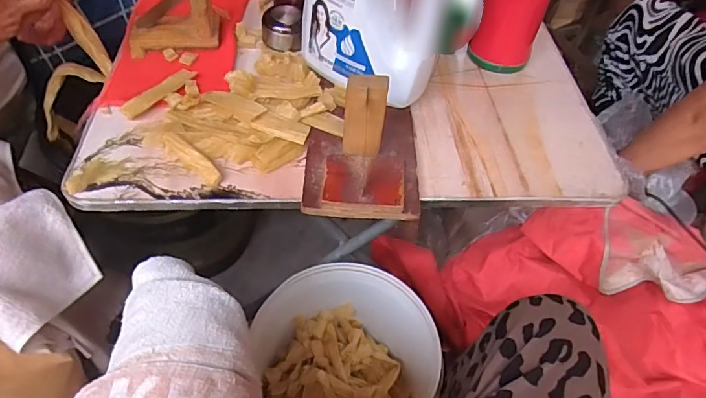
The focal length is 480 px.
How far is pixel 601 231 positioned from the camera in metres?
0.84

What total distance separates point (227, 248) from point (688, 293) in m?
0.84

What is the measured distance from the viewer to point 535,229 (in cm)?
88.8

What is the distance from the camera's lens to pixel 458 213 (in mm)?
995

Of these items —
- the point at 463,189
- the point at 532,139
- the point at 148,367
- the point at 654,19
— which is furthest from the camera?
the point at 654,19

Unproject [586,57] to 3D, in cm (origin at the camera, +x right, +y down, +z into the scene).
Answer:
(70.6, -42.8, 145.1)

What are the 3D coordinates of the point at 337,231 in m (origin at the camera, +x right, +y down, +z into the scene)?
(-0.023, 0.050, 0.732)

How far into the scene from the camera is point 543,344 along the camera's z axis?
1.336 feet

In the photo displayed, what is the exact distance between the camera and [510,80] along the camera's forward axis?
642mm

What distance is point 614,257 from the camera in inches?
32.69

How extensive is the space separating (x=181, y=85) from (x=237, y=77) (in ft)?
0.22

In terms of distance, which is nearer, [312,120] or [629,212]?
[312,120]

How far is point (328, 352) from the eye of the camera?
773 mm

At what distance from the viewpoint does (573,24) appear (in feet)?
4.71

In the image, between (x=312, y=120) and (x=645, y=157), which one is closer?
(x=312, y=120)

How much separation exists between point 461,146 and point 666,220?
0.51 meters

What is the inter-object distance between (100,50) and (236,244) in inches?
18.37

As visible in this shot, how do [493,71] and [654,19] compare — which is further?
[654,19]

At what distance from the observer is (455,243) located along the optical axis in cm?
99.8

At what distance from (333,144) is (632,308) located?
26.63 inches

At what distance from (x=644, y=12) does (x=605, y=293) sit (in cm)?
53.2

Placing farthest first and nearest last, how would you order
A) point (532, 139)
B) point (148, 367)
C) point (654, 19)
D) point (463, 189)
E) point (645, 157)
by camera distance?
point (654, 19) → point (645, 157) → point (532, 139) → point (463, 189) → point (148, 367)

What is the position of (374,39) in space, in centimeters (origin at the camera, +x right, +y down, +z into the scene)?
(2.3, -17.1, 51.6)
